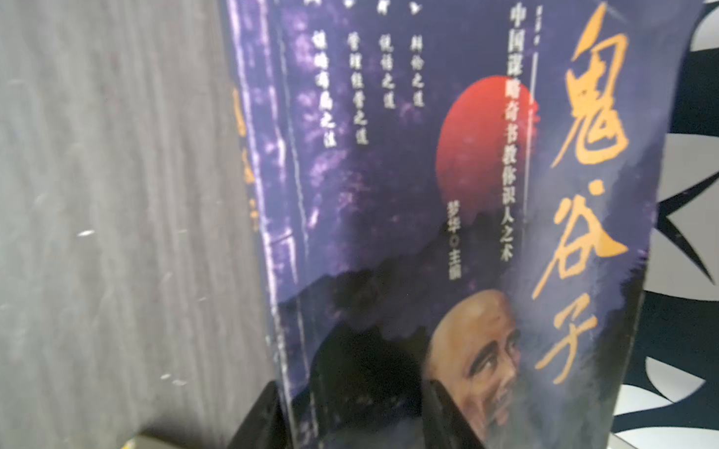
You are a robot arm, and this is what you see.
measured depth of the spot at pixel [672, 317] (centimetres): 27
distance the navy portrait book seen at [422, 139] to the spot at pixel [437, 245] (centimetres): 3
the spot at pixel [505, 131] distance from viewpoint (centimetres): 9
estimated depth of the navy portrait book seen at [422, 139] (centimetres): 8
